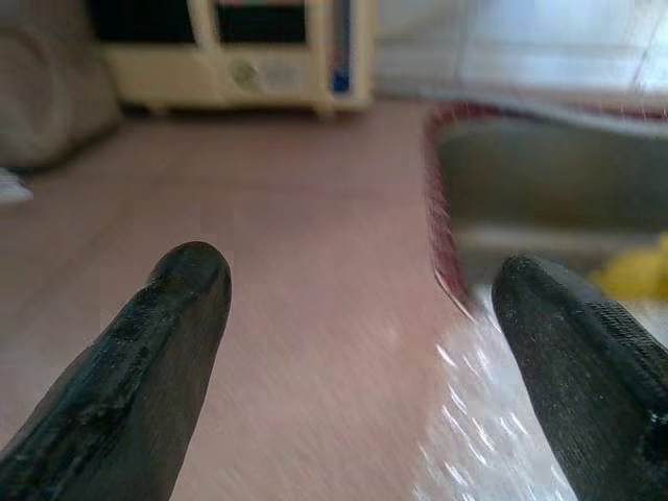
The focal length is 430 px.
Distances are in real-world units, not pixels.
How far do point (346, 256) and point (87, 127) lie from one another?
0.228 metres

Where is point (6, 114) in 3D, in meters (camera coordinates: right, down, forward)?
(-0.206, -0.084, 0.260)

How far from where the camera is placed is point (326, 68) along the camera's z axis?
0.321 m

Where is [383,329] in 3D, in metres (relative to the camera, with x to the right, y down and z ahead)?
(0.020, 0.035, 0.181)

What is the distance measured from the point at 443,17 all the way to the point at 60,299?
1.419 ft

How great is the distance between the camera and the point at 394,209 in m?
0.259

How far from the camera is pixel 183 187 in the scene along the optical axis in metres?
0.280

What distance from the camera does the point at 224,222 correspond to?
24.7 cm

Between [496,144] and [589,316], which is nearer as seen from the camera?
[589,316]

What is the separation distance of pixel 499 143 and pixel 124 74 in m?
0.341

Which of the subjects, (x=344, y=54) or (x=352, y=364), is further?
(x=344, y=54)

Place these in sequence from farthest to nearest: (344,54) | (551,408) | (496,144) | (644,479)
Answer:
(496,144) → (344,54) → (551,408) → (644,479)

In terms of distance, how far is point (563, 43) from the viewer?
0.441m

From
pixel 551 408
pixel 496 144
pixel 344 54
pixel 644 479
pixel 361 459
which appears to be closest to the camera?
pixel 644 479

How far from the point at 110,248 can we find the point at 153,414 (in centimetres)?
19.3

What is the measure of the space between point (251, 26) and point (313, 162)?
11.0 centimetres

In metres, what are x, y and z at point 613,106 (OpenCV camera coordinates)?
(0.275, -0.142, 0.414)

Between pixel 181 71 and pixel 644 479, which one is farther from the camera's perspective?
pixel 181 71

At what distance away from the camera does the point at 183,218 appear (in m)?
0.250

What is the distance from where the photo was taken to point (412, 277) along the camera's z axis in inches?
8.17

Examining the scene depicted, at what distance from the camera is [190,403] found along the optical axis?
0.076 meters

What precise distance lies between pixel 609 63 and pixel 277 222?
0.426m

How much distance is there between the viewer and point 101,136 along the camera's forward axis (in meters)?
0.335
